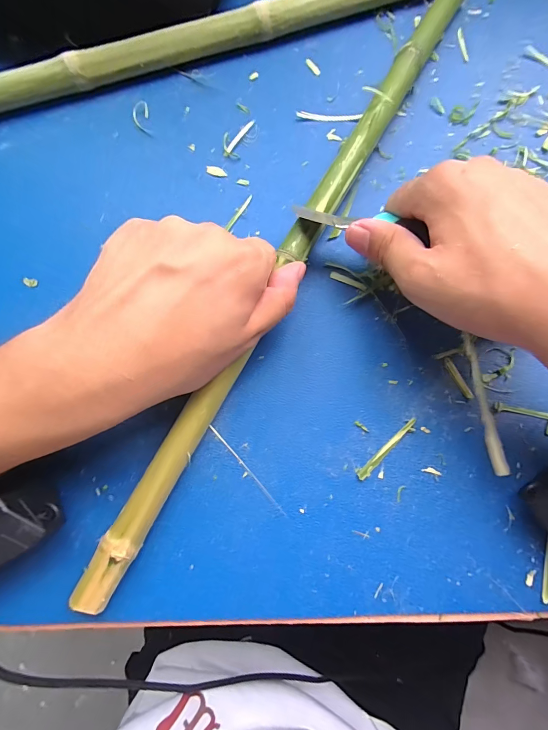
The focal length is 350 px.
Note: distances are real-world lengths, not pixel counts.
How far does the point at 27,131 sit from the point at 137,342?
23.6 cm

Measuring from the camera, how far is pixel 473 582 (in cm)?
19.9

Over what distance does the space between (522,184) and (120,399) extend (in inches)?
8.82

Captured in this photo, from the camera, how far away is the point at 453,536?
0.21 m

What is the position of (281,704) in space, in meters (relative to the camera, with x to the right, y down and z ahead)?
(0.009, 0.330, 0.326)

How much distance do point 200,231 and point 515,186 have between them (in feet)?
0.52

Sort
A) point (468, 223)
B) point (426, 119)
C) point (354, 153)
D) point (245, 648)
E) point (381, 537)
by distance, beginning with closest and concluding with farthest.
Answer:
point (468, 223) < point (381, 537) < point (354, 153) < point (426, 119) < point (245, 648)

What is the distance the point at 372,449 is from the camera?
22.0 centimetres

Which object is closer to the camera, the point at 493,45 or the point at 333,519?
the point at 333,519

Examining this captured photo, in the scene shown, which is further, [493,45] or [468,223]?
[493,45]

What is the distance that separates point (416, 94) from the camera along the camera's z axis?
10.76 inches

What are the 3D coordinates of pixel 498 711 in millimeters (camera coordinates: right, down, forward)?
(649, 999, 936)

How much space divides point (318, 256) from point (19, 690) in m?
1.36

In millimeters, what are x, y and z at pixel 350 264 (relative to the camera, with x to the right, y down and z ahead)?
(55, -71, 247)

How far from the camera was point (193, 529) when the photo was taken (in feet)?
0.70

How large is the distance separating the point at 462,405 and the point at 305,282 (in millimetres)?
134

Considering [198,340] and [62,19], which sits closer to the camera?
[198,340]

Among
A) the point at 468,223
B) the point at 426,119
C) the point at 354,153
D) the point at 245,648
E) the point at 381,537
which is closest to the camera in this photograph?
the point at 468,223

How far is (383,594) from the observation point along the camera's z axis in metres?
0.20

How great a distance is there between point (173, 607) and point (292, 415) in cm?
13.4

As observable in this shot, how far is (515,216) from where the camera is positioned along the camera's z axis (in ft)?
0.52

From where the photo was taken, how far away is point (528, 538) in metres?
0.20

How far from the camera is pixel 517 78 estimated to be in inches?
10.84
